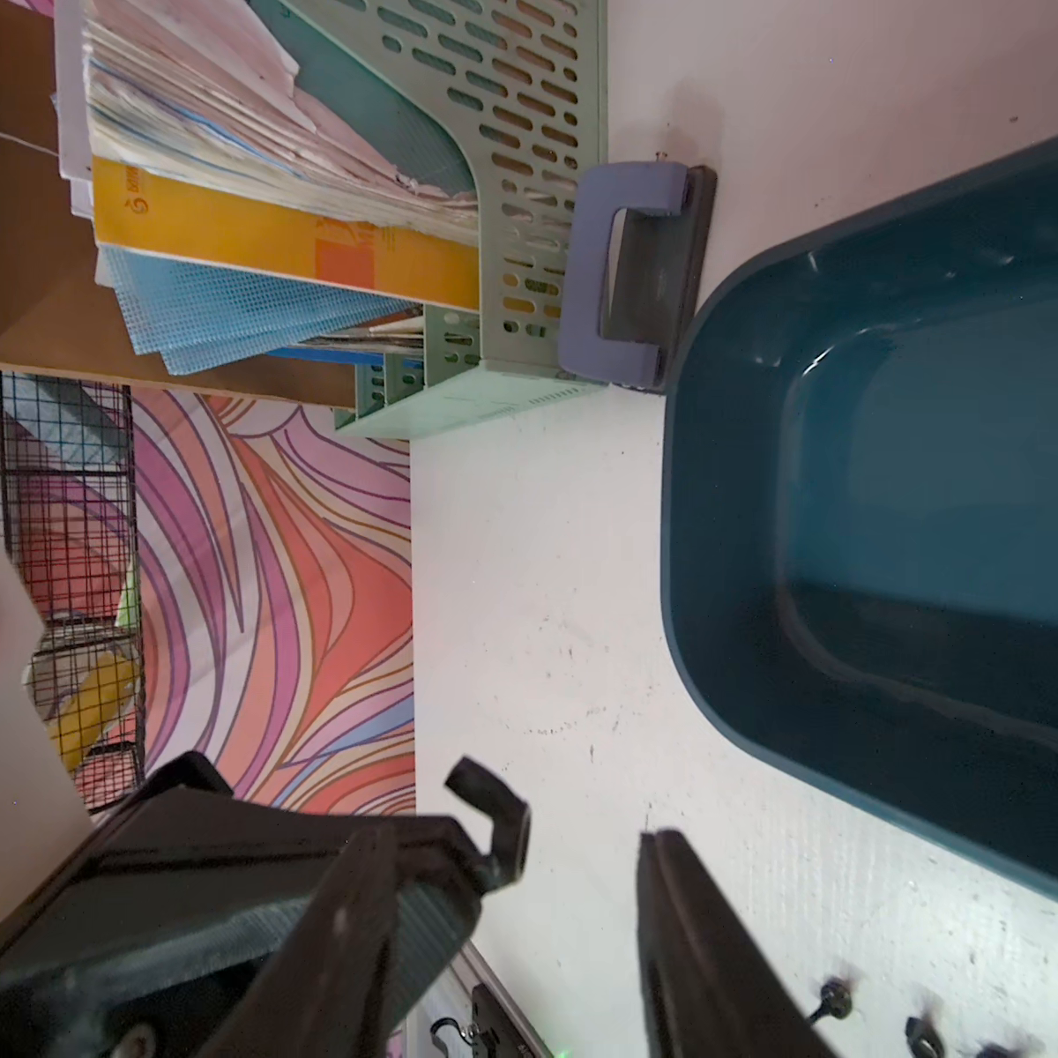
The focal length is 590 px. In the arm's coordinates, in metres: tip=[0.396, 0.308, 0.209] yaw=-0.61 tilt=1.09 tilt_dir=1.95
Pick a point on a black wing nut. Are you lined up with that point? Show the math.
Black wing nut: at (503, 815)
Spot straight below the gripper: (1026, 708)
Gap right in the picture ≈ -0.023 m
Gap up in the picture ≈ -0.002 m
Picture right, in the arm's axes = (cos(yaw), sin(yaw)) = (cos(-0.61), sin(-0.61)) = (0.820, -0.573)
Picture up, in the arm's axes = (-sin(yaw), cos(yaw)) = (0.573, 0.820)
Move = gap right × picture right + gap up × picture up = -0.023 × (0.820, -0.573) + (-0.002) × (0.573, 0.820) = (-0.020, 0.012) m
Target = tip + move = (0.396, 0.308) + (-0.020, 0.012) = (0.376, 0.320) m
Length of the move = √((-0.020)² + 0.012²) = 0.023 m
Lined up (within 0.02 m)? 0.023 ≥ 0.02, so no
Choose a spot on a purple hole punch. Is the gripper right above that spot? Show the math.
Purple hole punch: at (636, 275)
Spot straight below the gripper: (1026, 708)
Gap right in the picture ≈ -0.165 m
Gap up in the picture ≈ 0.194 m
Picture right, in the arm's axes = (cos(yaw), sin(yaw)) = (cos(-0.61), sin(-0.61)) = (0.820, -0.573)
Picture up, in the arm's axes = (-sin(yaw), cos(yaw)) = (0.573, 0.820)
Move = gap right × picture right + gap up × picture up = -0.165 × (0.820, -0.573) + 0.194 × (0.573, 0.820) = (-0.024, 0.254) m
Target = tip + move = (0.396, 0.308) + (-0.024, 0.254) = (0.372, 0.562) m
Length of the move = √((-0.024)² + 0.254²) = 0.255 m
Lined up (within 0.02 m)? 0.255 ≥ 0.02, so no
